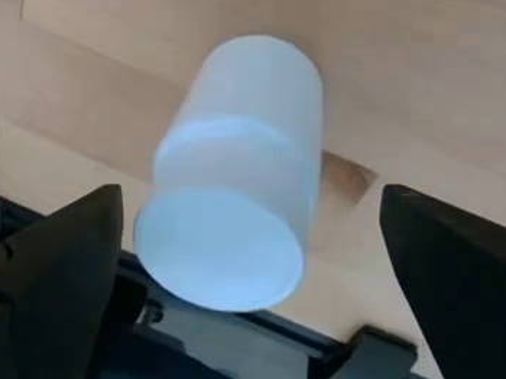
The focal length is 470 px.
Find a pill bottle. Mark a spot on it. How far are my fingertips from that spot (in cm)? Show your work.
Where the fingertips would meet: at (249, 201), depth ≈ 10.9 cm
Pill bottle: at (229, 181), depth ≈ 9.0 cm
Ahead = object depth − fingertip depth = 9.0 − 10.9 = -1.9 cm
Right of the fingertips ≈ -0.6 cm
Down from the fingertips ≈ -0.7 cm
Total distance = √(ahead² + right² + down²) = √((-1.9)² + (-0.6)² + (-0.7)²) = 2.1 cm
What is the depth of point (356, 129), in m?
0.15
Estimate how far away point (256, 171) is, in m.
0.09
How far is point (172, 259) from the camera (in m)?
0.10
